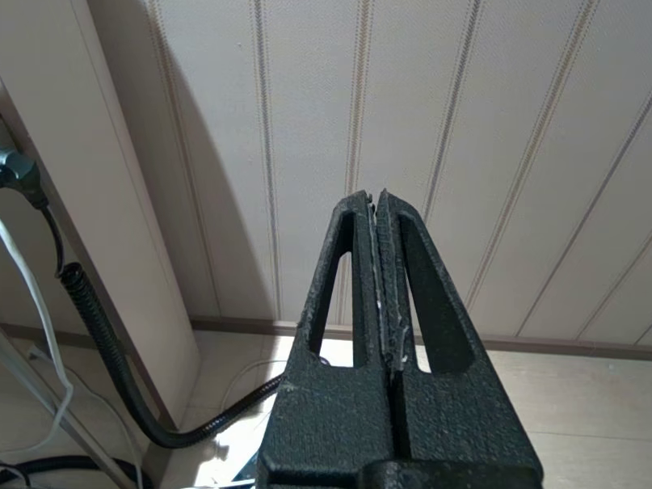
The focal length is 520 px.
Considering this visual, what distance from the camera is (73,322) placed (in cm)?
112.3

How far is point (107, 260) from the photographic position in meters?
0.658

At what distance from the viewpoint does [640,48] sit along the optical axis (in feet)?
1.861

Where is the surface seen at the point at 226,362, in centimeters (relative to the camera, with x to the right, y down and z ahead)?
(-22.0, 25.9, 116.2)

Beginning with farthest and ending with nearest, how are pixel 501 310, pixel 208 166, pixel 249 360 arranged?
pixel 249 360
pixel 501 310
pixel 208 166

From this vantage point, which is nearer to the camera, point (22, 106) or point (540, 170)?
point (22, 106)

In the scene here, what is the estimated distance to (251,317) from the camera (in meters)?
1.143

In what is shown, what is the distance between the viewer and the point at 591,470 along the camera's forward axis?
3.303 ft

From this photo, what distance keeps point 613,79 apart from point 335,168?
0.368 m

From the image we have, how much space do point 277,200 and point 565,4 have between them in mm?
474

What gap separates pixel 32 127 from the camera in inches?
18.84

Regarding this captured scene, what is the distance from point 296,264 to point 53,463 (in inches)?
24.21

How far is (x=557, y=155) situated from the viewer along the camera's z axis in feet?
2.290

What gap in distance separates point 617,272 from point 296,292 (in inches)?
22.90

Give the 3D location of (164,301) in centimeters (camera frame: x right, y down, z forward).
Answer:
(-27.9, 9.8, 90.3)

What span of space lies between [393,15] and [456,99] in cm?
13.7

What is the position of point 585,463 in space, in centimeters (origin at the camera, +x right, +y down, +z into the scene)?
(50.1, 42.3, 101.6)

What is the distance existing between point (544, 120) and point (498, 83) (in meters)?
0.086

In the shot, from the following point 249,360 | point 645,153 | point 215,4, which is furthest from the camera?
point 249,360

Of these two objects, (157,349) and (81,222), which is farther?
(157,349)

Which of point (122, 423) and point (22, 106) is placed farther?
point (122, 423)

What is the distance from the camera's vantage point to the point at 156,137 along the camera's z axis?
0.741 m

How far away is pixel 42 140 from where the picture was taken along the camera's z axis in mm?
495
